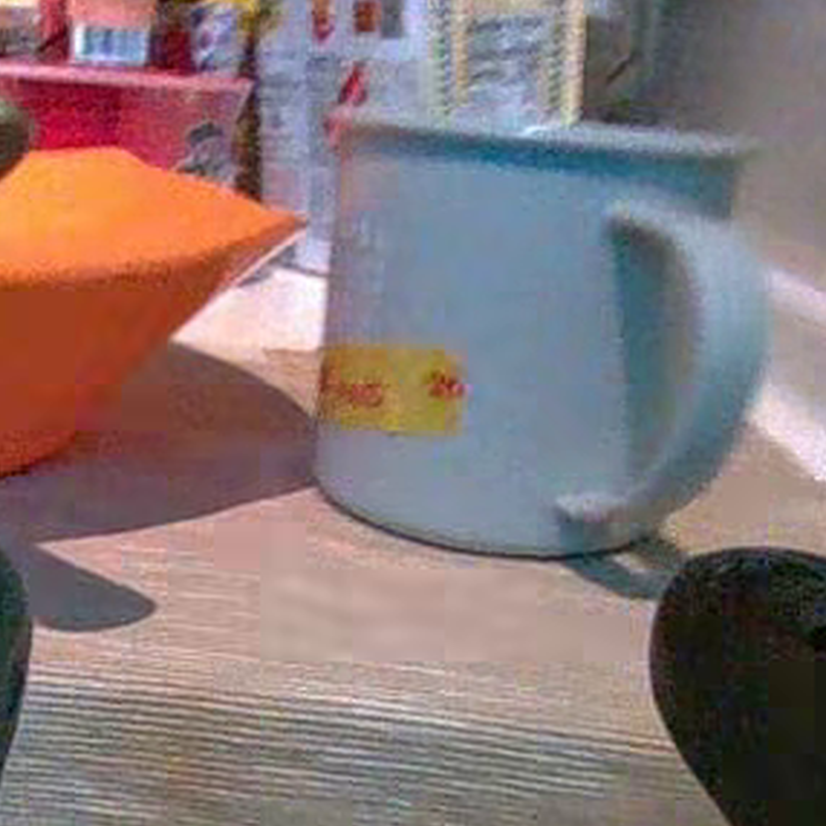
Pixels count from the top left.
Seen through the front of a slide of this image, which side holds the pale handle, left or right? -> Right.
If the pale handle is the target, which direction of camera turn would worsen the aim, left or right? -> Left.
